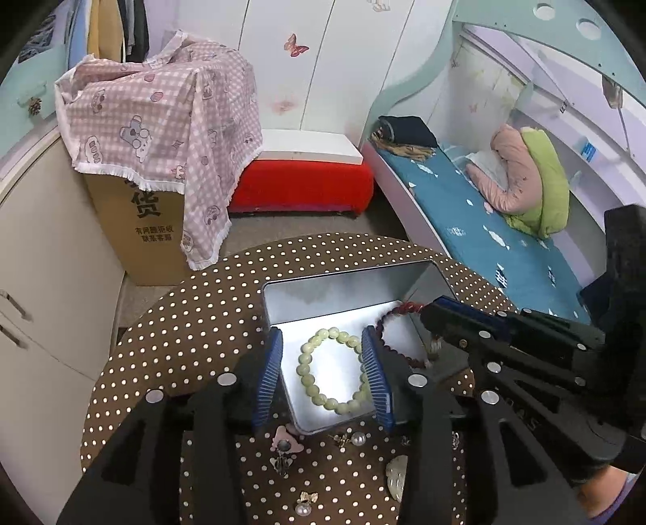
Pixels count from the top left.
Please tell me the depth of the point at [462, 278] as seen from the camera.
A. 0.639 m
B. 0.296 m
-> B.
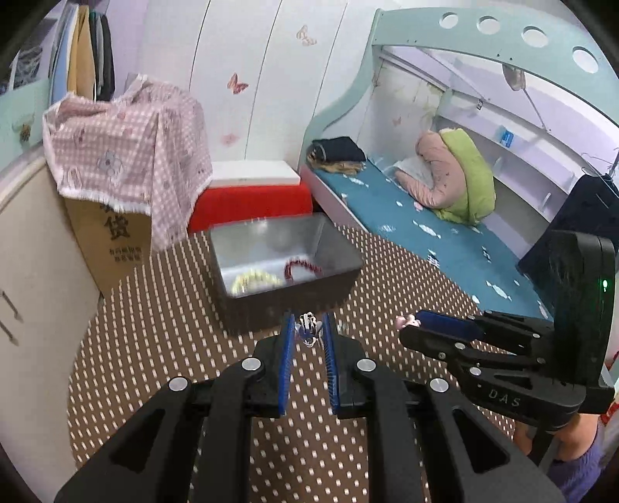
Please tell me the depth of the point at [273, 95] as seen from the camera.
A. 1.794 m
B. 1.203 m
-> B.
